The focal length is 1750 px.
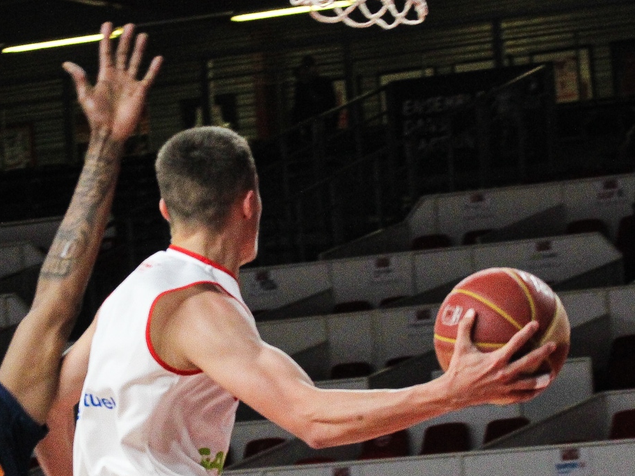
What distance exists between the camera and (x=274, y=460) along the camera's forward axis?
13.3 meters

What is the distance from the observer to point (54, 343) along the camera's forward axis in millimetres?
3653

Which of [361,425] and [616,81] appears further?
[616,81]

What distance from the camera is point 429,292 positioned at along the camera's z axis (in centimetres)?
1618

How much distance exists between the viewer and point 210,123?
22.7 m

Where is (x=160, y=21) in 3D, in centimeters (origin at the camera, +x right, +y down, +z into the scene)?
(-198, -272, 2212)

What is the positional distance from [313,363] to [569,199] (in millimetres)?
4135

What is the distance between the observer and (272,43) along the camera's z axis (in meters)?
25.5

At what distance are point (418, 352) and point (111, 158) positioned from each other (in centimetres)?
1111

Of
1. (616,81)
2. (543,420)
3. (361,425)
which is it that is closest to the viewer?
(361,425)

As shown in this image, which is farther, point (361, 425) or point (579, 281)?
point (579, 281)

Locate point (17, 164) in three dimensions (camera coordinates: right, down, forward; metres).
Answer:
(-4.30, -1.06, 24.98)

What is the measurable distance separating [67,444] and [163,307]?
1.93ft

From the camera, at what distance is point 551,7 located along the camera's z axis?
72.0ft

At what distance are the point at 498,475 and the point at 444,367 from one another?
876 centimetres

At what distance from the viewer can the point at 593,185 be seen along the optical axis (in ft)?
59.1

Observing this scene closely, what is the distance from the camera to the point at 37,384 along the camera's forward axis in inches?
146

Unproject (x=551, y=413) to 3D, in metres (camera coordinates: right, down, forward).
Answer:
(1.81, 1.36, 13.70)

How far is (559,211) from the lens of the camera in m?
17.8

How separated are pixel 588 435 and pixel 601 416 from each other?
19 centimetres

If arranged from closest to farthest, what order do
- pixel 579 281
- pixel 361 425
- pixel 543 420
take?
pixel 361 425 < pixel 543 420 < pixel 579 281

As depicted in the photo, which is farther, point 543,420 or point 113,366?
point 543,420

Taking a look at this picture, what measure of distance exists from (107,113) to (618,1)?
17.5 m
